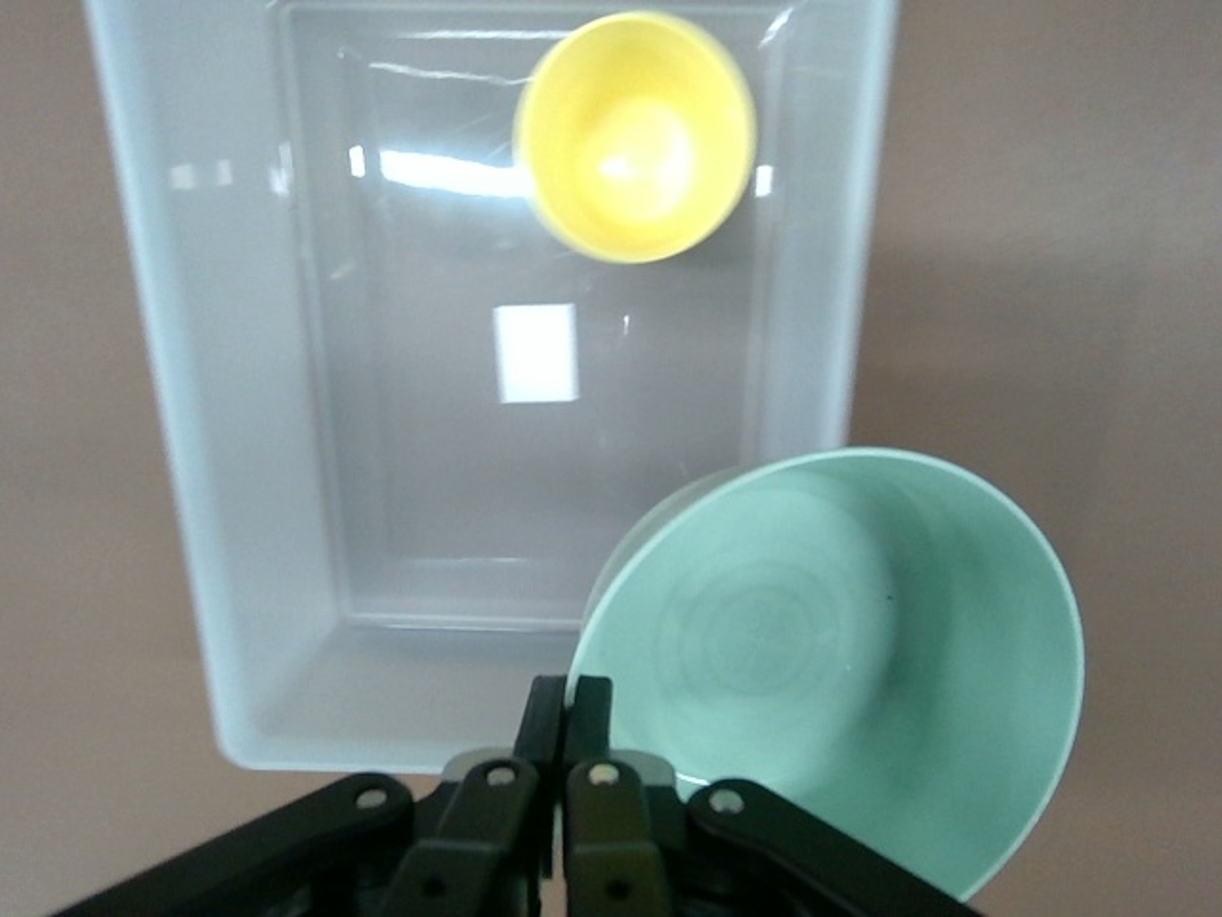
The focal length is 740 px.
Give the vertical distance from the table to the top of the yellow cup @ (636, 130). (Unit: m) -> 0.085 m
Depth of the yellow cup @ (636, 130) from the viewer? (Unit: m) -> 0.319 m
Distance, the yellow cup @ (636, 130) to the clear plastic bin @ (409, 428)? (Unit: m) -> 0.174 m
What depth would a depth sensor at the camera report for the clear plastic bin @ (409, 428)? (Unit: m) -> 0.365 m
